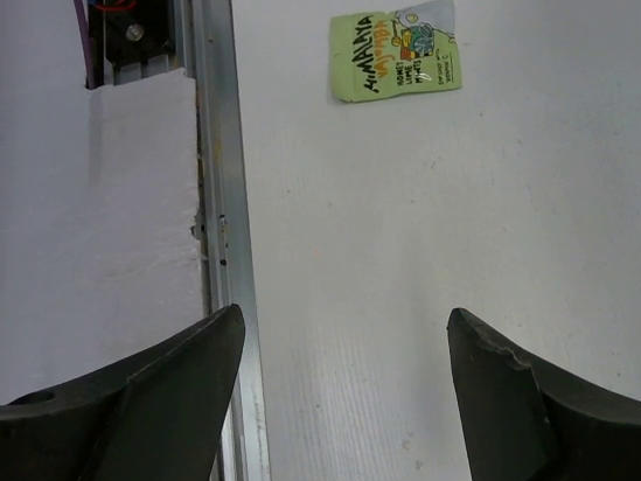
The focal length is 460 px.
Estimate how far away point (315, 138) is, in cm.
38.4
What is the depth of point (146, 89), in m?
0.433
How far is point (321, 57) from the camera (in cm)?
40.2
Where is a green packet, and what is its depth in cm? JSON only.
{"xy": [402, 51], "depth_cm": 38.0}
